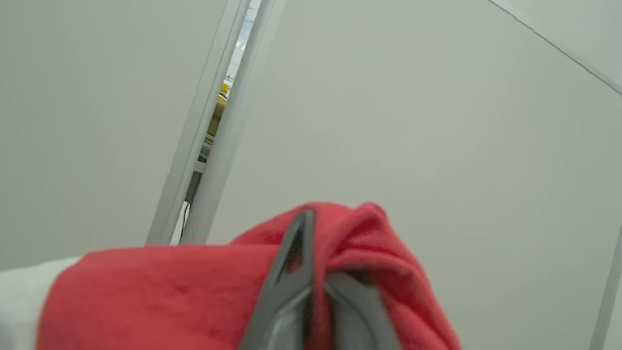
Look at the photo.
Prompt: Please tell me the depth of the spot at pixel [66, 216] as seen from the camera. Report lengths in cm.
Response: about 50.0 cm

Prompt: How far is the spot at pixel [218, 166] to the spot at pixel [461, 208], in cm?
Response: about 45.4 cm

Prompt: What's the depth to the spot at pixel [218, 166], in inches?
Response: about 22.8 in

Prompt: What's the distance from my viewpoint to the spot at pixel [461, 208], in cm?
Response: about 73.9 cm

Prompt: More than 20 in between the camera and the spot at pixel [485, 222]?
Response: yes

